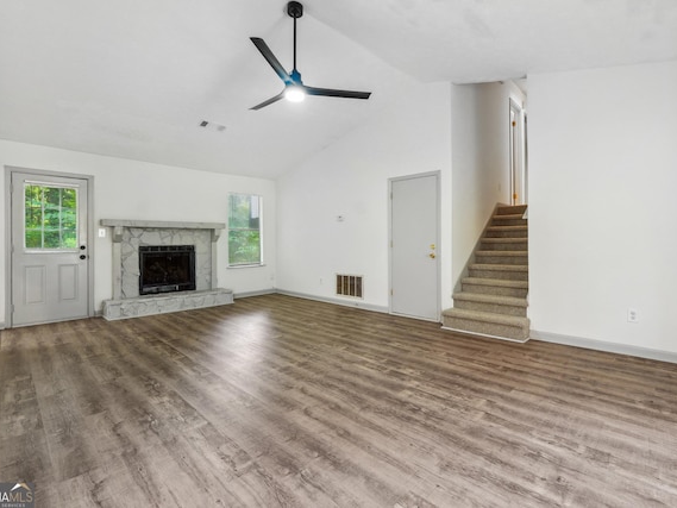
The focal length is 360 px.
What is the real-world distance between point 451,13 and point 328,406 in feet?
11.6

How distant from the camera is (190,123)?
5156mm

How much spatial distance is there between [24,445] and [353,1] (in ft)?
13.8

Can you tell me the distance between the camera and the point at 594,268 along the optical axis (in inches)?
151

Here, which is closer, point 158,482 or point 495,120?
point 158,482

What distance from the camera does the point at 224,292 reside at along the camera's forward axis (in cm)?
664

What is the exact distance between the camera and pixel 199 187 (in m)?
6.71

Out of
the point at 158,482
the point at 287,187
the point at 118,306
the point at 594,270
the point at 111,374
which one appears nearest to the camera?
the point at 158,482

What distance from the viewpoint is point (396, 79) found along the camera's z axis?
495 centimetres

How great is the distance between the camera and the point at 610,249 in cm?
373

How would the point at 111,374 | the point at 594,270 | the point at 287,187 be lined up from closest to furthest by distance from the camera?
the point at 111,374 < the point at 594,270 < the point at 287,187

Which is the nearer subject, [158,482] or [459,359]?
[158,482]

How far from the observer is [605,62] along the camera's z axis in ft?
11.8

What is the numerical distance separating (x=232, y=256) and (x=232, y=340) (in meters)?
3.35

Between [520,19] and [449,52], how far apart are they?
95cm

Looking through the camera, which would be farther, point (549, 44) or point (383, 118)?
point (383, 118)

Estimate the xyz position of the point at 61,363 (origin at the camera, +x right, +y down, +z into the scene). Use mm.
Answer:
(-2729, 1078, 3503)

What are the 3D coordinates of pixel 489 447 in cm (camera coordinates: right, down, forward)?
(87, 111, 204)

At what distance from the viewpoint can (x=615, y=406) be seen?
8.33ft

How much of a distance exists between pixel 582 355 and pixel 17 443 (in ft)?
15.3

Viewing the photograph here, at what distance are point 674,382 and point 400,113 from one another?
178 inches

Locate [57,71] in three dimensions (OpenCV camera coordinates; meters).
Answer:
(-2.95, -1.91, 3.74)

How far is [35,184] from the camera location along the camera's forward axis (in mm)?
5114
